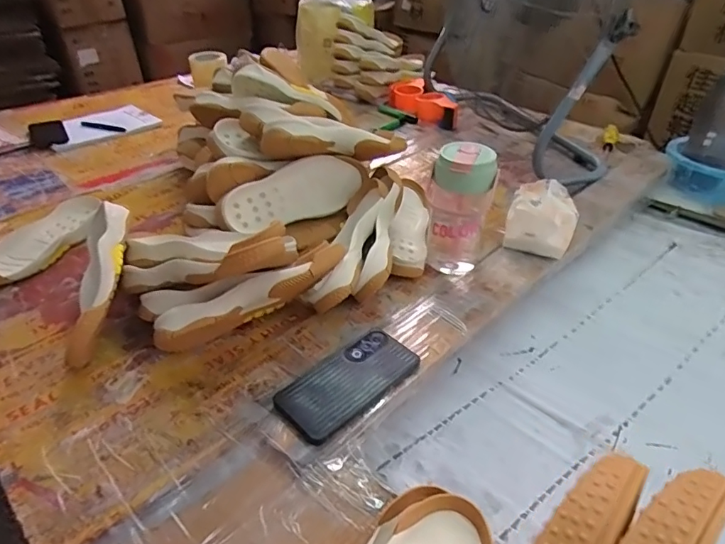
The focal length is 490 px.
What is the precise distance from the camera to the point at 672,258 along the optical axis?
0.88m

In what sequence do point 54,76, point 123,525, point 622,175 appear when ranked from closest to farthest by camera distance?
point 123,525
point 622,175
point 54,76

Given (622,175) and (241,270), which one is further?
(622,175)

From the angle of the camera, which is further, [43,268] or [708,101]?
[708,101]

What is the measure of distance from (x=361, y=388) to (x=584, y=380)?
0.31 metres

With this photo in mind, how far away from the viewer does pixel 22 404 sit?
0.55 metres

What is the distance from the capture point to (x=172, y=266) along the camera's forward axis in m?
0.58

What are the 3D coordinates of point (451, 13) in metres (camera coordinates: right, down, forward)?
(0.230, -0.672, 1.307)

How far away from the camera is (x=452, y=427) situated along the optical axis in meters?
0.59

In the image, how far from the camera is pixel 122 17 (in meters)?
2.43

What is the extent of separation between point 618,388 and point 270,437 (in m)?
0.45

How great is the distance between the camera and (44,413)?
53.6cm

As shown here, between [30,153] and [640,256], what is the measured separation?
1.32 metres

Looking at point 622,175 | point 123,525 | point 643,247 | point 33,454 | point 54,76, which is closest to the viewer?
point 123,525

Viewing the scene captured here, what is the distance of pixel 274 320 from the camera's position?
668 millimetres

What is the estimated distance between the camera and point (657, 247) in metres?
0.91

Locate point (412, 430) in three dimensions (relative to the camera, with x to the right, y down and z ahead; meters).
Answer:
(0.059, 0.188, 0.583)

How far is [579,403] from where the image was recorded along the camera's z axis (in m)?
0.63

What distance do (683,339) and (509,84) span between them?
1.63 m

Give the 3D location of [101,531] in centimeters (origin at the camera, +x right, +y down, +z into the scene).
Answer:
(-23.8, 23.7, 43.8)

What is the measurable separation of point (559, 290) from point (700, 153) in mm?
480

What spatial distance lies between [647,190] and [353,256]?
673mm

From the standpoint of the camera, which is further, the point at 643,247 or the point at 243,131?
the point at 643,247
